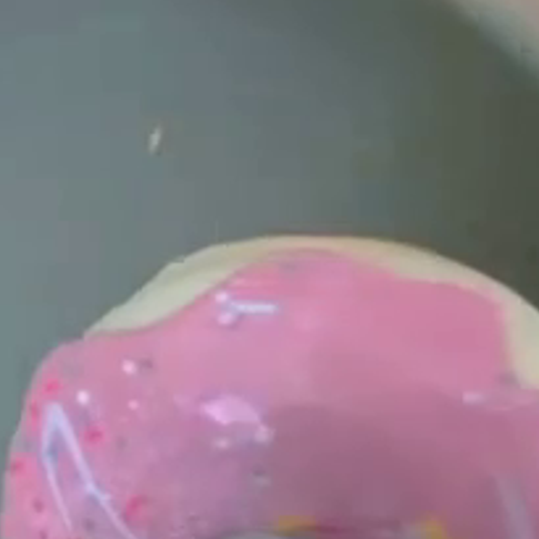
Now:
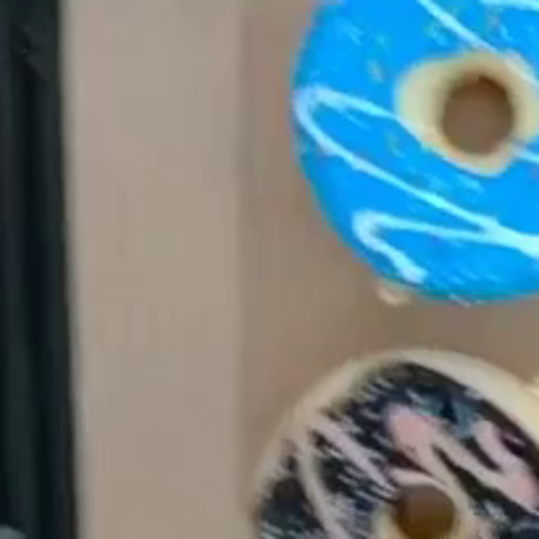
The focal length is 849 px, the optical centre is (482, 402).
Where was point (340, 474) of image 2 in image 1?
out of view
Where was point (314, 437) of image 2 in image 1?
out of view
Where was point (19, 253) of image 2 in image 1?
out of view
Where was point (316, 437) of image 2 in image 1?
out of view
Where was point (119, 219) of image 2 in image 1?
out of view
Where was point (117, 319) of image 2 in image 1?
out of view
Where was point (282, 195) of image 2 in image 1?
out of view
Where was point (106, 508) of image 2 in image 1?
out of view
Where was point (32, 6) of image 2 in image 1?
out of view
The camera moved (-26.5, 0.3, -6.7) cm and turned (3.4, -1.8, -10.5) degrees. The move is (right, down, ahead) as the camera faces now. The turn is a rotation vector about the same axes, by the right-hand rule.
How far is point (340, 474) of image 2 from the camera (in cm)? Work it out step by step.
In image 1: out of view, so can't triangulate
Estimated depth ~ 19.6 cm
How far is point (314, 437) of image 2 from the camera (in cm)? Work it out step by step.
In image 1: out of view, so can't triangulate
Estimated depth ~ 19.6 cm
